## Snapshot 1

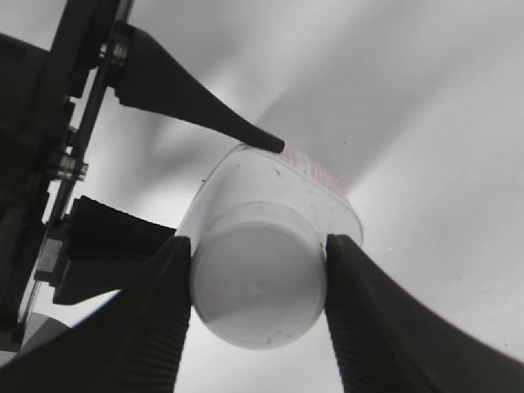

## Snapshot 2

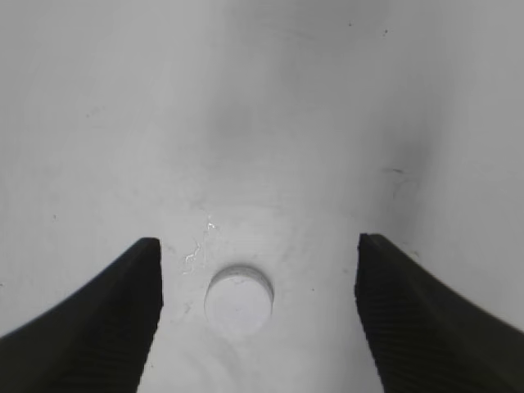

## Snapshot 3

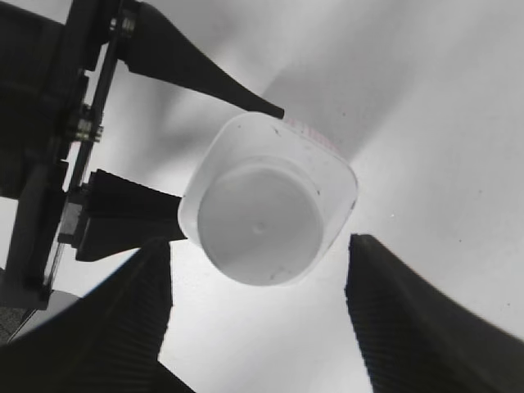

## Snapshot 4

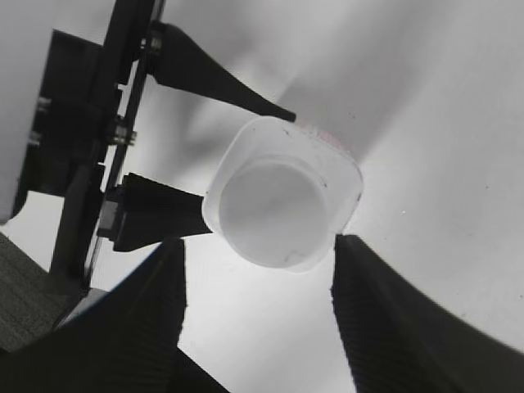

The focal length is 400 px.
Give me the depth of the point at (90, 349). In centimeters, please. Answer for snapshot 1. 6.7 cm.
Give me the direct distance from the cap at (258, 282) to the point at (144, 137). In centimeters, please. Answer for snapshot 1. 15.8 cm.
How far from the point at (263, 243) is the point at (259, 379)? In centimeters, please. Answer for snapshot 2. 8.5 cm.
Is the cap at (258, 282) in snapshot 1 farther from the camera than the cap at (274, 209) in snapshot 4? No.
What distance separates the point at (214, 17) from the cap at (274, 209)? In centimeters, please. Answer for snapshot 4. 16.9 cm.
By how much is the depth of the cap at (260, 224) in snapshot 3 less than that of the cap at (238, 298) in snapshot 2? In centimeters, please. 11.4 cm.
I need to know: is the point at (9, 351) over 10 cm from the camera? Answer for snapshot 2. No.
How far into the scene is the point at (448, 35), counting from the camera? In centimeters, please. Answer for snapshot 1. 21.0 cm.
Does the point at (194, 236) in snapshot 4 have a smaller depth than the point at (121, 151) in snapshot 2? No.
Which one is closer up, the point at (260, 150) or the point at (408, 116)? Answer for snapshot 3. The point at (260, 150).
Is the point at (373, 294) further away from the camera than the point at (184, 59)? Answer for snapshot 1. No.
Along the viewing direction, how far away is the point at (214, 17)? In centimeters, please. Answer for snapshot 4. 25.7 cm.
